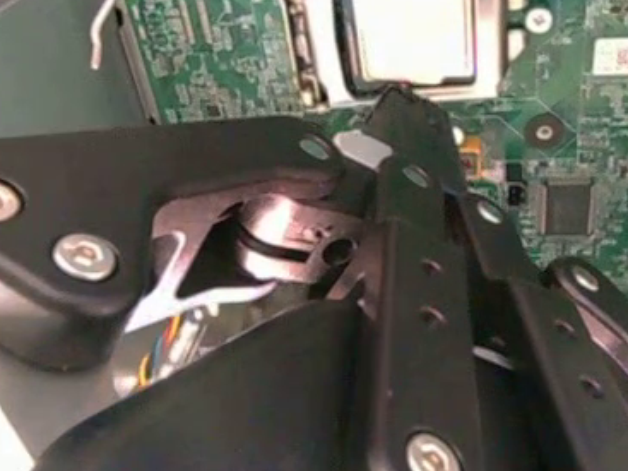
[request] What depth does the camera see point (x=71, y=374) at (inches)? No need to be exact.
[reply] Somewhere near 3 in.
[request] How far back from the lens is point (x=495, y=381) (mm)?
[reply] It's 90 mm away.
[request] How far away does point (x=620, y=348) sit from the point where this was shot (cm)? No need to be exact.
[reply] It's 11 cm away.
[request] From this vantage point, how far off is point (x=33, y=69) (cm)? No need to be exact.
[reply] About 18 cm.
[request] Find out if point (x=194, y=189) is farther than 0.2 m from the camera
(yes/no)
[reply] no
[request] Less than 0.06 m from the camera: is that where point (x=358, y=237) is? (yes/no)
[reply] no
